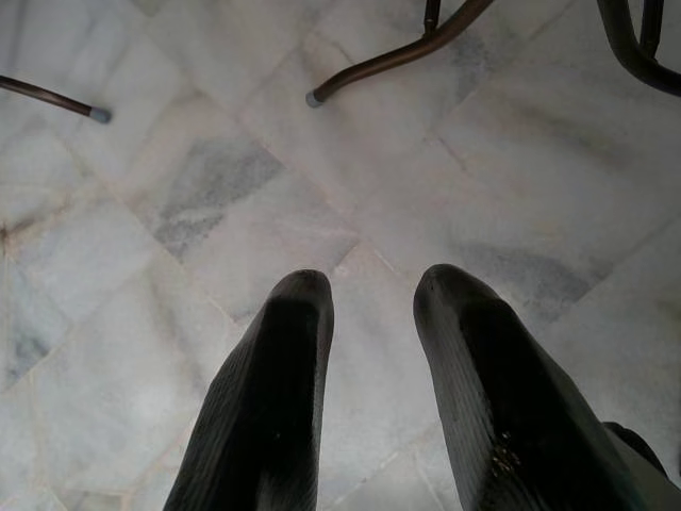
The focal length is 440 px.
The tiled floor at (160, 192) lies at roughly 31.5 in from the camera.
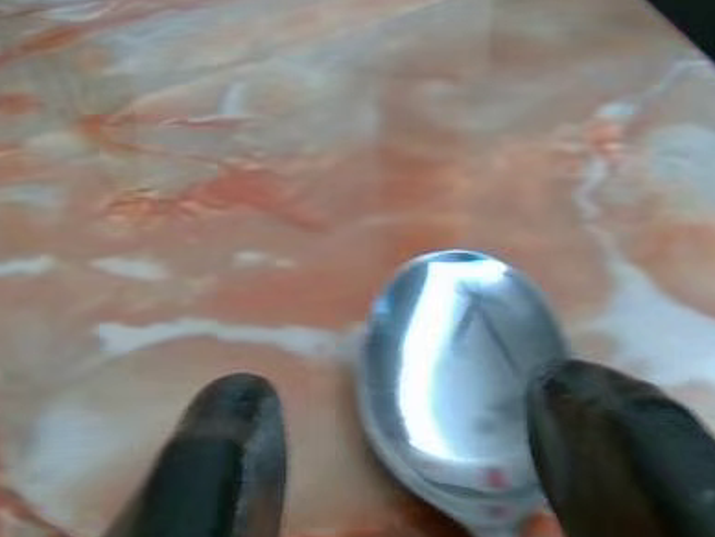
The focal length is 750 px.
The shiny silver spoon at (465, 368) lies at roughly 5.4 in from the camera.
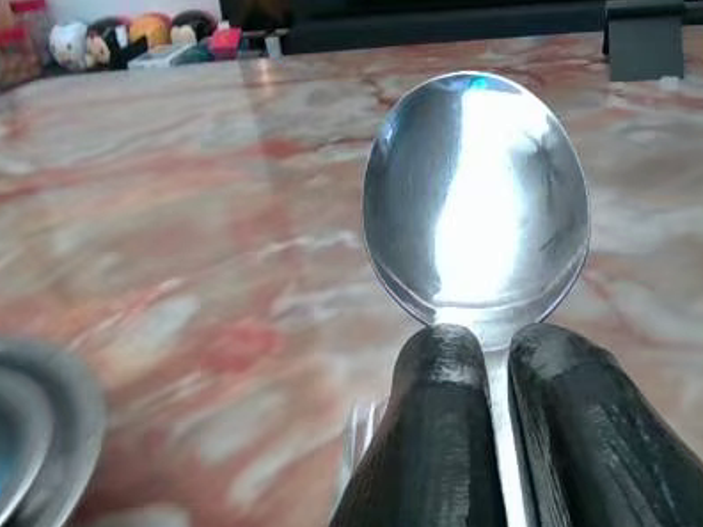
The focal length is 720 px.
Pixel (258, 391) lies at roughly 12.0 in from the camera.
